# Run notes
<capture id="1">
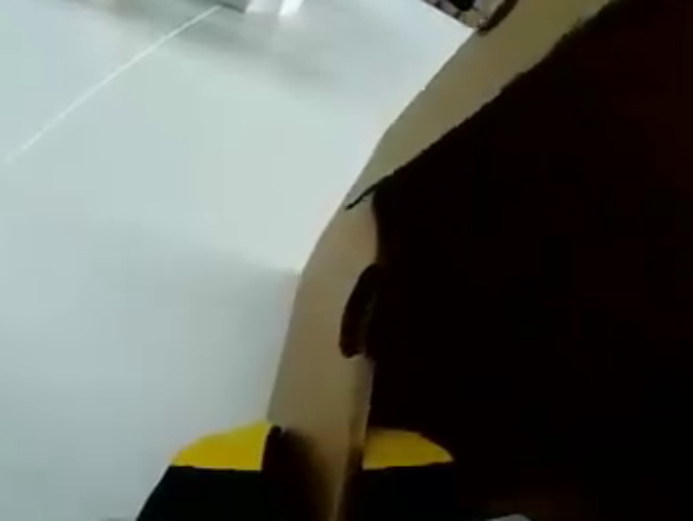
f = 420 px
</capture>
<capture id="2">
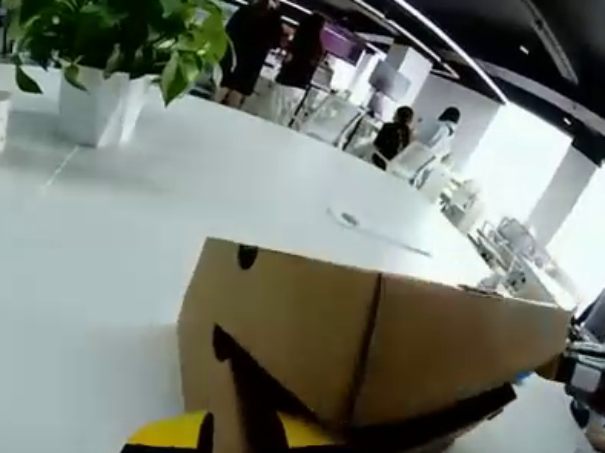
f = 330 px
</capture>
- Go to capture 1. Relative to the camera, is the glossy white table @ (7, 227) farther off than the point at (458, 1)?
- nope
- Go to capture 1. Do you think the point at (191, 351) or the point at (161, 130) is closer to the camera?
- It looks like the point at (191, 351) is nearer.
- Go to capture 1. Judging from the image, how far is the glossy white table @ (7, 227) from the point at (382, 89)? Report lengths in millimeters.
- It comes to 358 millimetres.
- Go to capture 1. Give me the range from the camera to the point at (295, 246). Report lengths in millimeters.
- Roughly 225 millimetres.
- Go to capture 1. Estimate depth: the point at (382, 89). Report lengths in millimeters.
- Roughly 397 millimetres.
